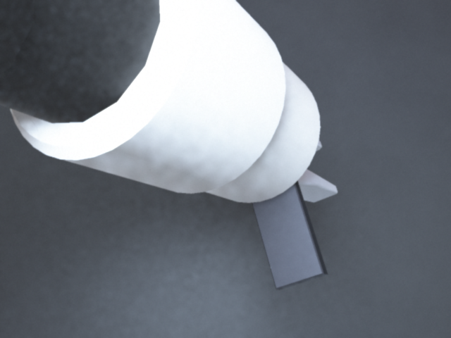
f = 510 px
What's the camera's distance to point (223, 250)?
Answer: 416mm.
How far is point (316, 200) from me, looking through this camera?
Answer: 285mm.
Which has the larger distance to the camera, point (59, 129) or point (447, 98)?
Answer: Point (447, 98).
